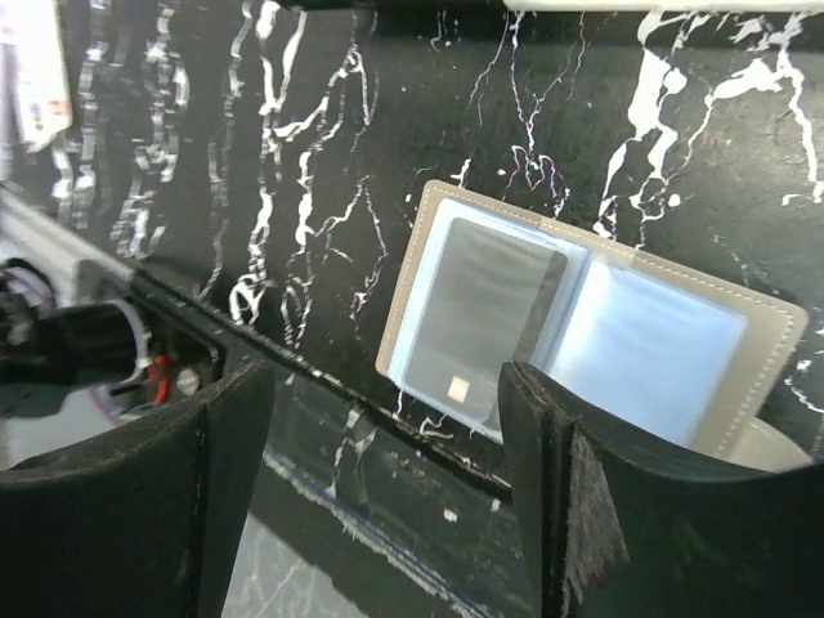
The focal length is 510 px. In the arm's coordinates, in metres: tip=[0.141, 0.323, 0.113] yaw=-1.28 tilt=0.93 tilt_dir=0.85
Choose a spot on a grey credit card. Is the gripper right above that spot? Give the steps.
Grey credit card: pixel (496, 282)
Spot straight below the gripper: (505, 331)
Offset right in the image ≈ -0.005 m
Offset up in the image ≈ 0.021 m
Image right, in the arm's axes = (cos(yaw), sin(yaw)) = (cos(-1.28), sin(-1.28)) = (0.287, -0.958)
Image up, in the arm's axes = (-sin(yaw), cos(yaw)) = (0.958, 0.287)
Move = offset right × image right + offset up × image up = -0.005 × (0.287, -0.958) + 0.021 × (0.958, 0.287) = (0.019, 0.011) m
Target = tip + move = (0.141, 0.323) + (0.019, 0.011) = (0.160, 0.334) m
Length of the move = √(0.019² + 0.011²) = 0.022 m
Lined up (within 0.02 m)? 0.022 ≥ 0.02, so no
